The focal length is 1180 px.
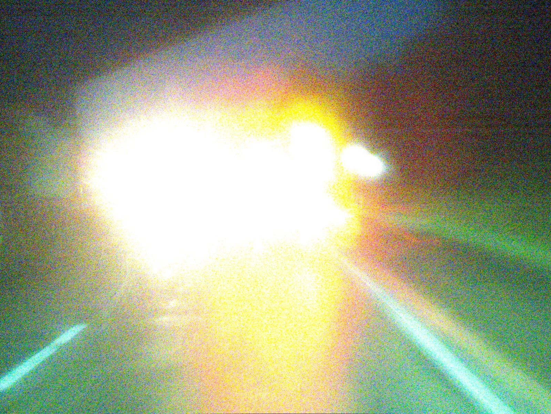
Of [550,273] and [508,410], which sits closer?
[508,410]

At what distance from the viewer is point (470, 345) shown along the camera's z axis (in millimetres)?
10729

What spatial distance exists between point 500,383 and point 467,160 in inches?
1809

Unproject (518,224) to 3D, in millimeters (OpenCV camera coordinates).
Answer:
(5876, 405, 28441)

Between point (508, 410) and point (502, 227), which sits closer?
point (508, 410)

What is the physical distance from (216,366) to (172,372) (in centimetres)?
39

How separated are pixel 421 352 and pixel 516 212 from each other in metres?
21.0

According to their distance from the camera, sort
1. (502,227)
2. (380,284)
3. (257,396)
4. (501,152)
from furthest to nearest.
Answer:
(501,152) → (502,227) → (380,284) → (257,396)

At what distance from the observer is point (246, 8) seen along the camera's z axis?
28.6 metres

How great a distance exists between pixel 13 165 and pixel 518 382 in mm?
59135

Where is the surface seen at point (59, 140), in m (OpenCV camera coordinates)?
(-7.90, -2.42, 43.15)

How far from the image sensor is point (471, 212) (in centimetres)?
3309

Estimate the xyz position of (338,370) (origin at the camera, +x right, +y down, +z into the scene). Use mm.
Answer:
(503, 1289, 9376)

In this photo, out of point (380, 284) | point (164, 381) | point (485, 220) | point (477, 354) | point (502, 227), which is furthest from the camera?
point (485, 220)

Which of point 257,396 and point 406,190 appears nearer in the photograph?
point 257,396

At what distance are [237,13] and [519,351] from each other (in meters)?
20.6

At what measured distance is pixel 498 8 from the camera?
36.9m

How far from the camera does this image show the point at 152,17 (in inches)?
1239

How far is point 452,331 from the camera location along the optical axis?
36.7 ft

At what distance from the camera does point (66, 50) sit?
123ft

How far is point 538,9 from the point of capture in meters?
33.9

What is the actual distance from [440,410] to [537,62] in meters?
32.9

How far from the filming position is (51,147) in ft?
142
